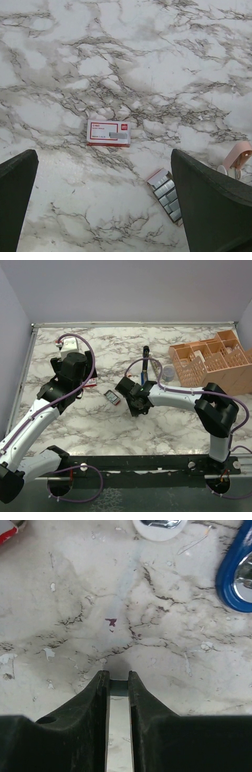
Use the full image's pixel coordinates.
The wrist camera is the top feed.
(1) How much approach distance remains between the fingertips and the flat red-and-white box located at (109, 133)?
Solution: Still 0.143 m.
